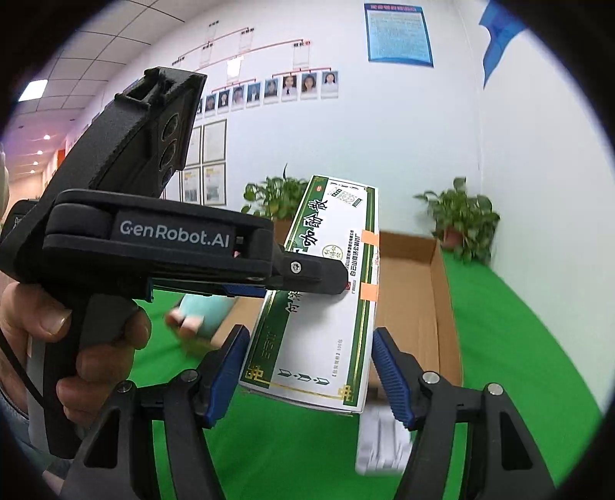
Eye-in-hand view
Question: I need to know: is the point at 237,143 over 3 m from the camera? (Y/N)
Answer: N

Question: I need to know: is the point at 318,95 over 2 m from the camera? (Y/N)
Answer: N

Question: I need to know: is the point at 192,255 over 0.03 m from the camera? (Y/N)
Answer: Y

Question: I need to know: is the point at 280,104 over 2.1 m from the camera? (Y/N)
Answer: N

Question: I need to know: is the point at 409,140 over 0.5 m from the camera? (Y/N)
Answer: Y

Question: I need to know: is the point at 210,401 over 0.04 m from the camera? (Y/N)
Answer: Y

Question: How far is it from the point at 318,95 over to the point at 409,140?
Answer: It comes to 0.571 m.

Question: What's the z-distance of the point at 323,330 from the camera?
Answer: Somewhere near 0.123 m.

